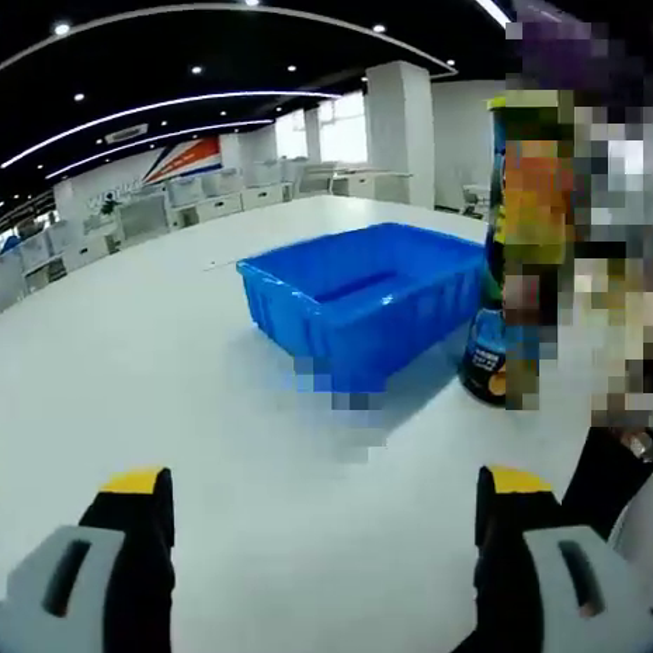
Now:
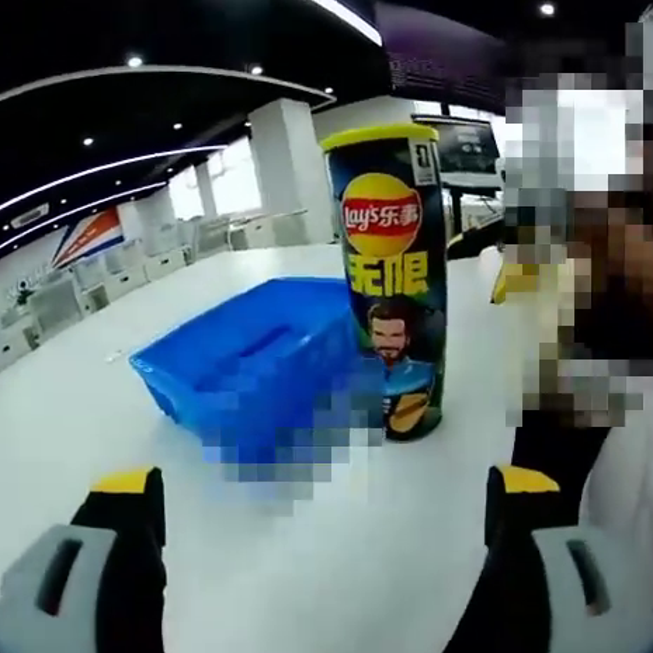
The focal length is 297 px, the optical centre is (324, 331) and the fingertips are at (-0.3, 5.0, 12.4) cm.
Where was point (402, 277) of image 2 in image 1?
[543, 240]
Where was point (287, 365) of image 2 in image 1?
[405, 302]
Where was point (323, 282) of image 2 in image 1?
[441, 237]
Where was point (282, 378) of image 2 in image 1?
[402, 311]
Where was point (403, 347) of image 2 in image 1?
[527, 308]
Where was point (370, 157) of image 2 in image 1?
[533, 124]
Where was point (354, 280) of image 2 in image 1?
[499, 231]
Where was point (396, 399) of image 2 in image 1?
[503, 359]
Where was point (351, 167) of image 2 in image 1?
[509, 130]
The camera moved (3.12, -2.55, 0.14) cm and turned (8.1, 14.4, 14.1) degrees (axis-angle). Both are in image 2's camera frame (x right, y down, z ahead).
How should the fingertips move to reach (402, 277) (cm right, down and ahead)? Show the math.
In image 1: (543, 240)
Lens distortion: too large to triangulate
Estimated depth ≈ 16.1 cm
Right of the camera ≈ 4.4 cm
Down from the camera ≈ -3.0 cm
From the fingertips = (right, down, depth) - fingertips = (4.4, -3.0, 16.1) - (-0.3, 5.0, 12.4) = (4.7, -8.0, 3.7) cm
Is that point where the fingertips would close? no
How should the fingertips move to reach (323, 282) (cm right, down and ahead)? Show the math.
In image 1: (441, 237)
Lens distortion: too large to triangulate
Estimated depth ≈ 35.1 cm
Right of the camera = (x - centre x) * depth / focal length = (323 - 324) * 35.1 / 297 = -0.1 cm
Down from the camera = (y - centre y) * depth / focal length = (282 - 331) * 35.1 / 297 = -5.8 cm
From the fingertips = (right, down, depth) - fingertips = (-0.1, -5.8, 35.1) - (-0.3, 5.0, 12.4) = (0.2, -10.8, 22.7) cm
Is that point where the fingertips would close? no
